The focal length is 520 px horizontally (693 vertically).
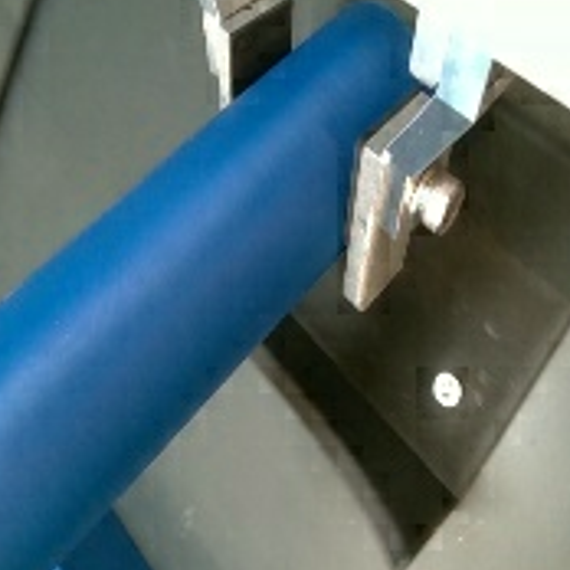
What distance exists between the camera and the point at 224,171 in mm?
119

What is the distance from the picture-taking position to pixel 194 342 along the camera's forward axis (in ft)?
0.363

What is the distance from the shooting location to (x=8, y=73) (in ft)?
1.246

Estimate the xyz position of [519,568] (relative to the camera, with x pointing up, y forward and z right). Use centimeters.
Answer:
(-8.2, 19.4, 9.0)

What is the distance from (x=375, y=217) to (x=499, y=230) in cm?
9.8

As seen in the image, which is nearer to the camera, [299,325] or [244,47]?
[244,47]

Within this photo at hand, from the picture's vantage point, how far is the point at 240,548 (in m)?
0.256

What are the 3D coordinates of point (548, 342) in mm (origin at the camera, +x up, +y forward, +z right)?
(-16, 190, 97)

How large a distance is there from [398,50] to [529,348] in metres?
0.102

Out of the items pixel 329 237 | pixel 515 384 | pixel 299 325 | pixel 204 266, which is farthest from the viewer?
pixel 299 325

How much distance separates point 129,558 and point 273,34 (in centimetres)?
23.2

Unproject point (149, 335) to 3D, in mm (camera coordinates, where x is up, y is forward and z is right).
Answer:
(-8, 105, -28)

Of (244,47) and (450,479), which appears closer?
(244,47)

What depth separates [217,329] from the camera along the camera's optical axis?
11.3 centimetres

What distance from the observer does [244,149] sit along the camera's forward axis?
122 millimetres

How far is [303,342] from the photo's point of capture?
0.736ft

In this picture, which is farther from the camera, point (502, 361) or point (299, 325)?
point (299, 325)

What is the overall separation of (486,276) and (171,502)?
0.187 metres

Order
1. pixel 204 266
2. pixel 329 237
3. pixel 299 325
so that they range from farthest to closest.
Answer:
pixel 299 325 > pixel 329 237 > pixel 204 266

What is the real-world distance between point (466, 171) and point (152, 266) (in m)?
0.135

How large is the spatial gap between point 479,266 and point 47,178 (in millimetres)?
289

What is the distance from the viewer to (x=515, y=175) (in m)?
0.181

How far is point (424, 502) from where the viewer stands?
0.176 metres
